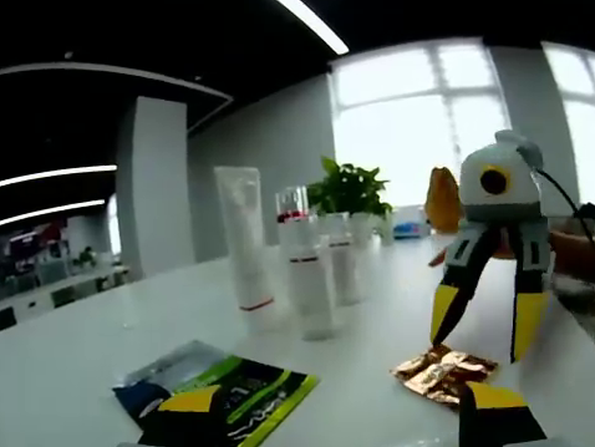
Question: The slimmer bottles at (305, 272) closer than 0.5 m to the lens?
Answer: Yes

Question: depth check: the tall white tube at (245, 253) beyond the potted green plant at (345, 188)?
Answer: No

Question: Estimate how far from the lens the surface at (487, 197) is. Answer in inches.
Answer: About 7.0 in

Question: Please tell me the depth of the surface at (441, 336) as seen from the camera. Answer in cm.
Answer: About 16.0 cm

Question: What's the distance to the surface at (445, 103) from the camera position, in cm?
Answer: About 207.4 cm

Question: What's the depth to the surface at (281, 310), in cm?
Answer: About 34.8 cm

